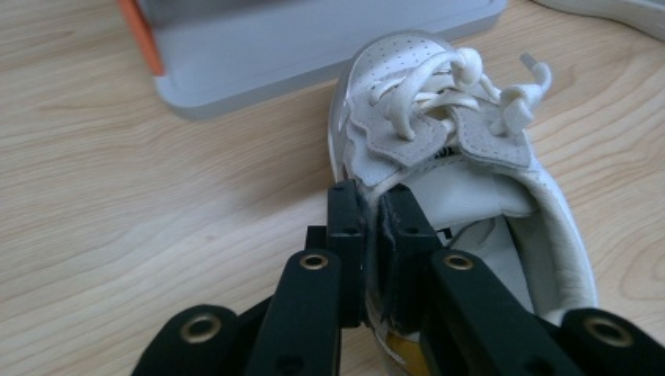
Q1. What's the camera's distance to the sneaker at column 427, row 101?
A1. 4.3 inches

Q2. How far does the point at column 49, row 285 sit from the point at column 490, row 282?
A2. 7.6 inches

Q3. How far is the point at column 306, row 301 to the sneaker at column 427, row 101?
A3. 3.0 inches

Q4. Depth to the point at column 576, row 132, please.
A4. 8.2 inches

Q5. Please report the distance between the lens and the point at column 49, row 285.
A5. 6.4 inches

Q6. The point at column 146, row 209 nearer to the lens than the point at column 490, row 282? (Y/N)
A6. N

